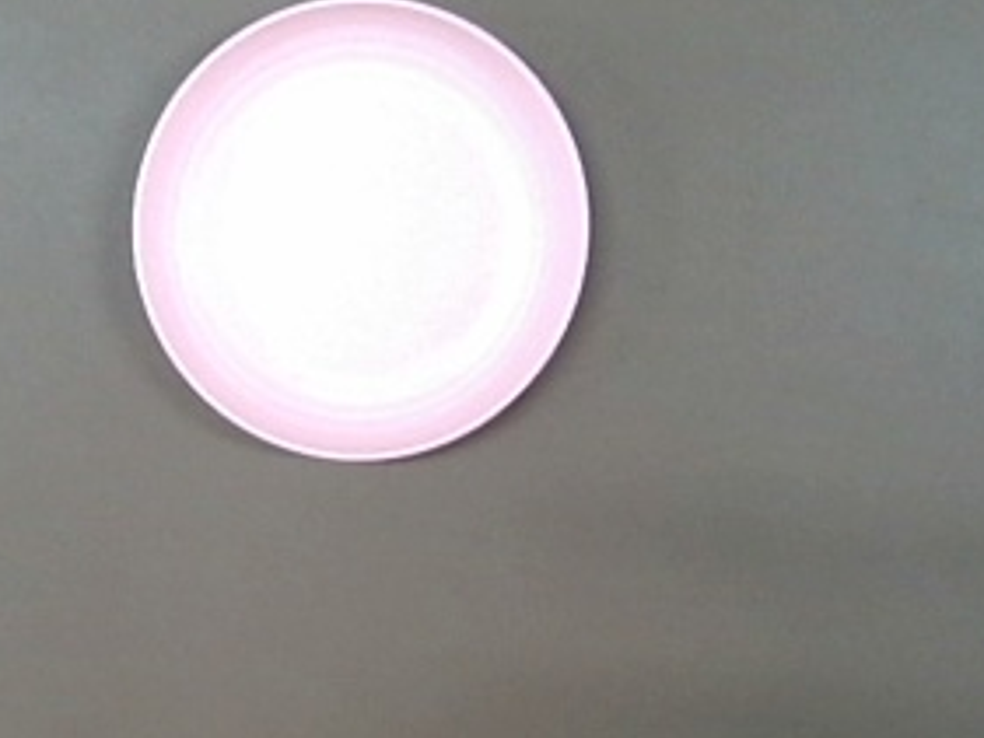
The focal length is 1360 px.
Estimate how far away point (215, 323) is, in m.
0.61
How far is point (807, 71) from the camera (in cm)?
59.3
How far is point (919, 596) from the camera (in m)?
0.63
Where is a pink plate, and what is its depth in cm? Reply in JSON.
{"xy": [358, 229], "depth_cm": 60.7}
